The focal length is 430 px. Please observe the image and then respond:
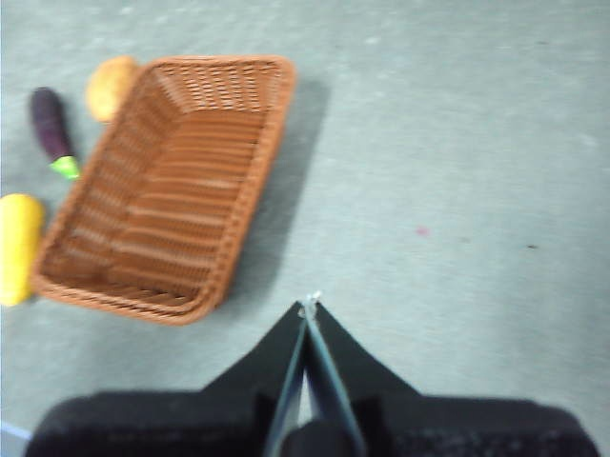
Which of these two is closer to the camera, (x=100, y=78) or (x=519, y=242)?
(x=519, y=242)

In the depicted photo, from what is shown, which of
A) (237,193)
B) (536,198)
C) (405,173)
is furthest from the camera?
(237,193)

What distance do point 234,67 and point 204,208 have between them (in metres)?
0.156

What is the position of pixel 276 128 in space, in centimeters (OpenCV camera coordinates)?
(-3.5, -9.8, 42.2)

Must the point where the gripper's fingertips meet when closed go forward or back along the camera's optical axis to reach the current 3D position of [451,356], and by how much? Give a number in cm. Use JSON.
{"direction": "forward", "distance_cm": 20.6}

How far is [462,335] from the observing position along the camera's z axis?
345mm

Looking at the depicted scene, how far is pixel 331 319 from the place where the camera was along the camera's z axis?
113 mm

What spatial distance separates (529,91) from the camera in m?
0.438

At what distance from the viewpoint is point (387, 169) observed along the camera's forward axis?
1.409ft

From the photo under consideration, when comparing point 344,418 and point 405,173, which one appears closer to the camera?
point 344,418

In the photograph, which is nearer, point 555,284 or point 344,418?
point 344,418

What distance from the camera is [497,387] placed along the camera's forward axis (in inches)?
12.75

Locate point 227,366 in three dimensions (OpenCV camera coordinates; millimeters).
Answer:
(-74, 122, 376)

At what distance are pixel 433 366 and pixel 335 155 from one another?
8.93 inches

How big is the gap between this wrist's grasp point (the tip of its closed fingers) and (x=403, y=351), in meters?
0.238

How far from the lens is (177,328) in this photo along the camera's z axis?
1.318ft

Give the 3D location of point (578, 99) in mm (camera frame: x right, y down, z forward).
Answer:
(259, -125, 421)

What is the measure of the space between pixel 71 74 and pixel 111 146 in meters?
0.256

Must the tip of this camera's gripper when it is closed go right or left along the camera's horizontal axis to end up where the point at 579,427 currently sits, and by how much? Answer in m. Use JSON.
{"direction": "right", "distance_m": 0.034}

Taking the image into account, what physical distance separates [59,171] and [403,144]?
0.417 m

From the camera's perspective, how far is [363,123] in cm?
46.3

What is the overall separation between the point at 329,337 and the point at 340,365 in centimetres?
1.3

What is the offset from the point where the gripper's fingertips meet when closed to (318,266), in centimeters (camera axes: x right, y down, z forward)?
(0.6, 1.0, 26.3)

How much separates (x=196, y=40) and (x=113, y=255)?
1.085 ft

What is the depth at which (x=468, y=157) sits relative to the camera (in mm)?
418

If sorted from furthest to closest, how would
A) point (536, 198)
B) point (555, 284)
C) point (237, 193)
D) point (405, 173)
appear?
point (237, 193), point (405, 173), point (536, 198), point (555, 284)

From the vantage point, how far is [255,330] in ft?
1.258
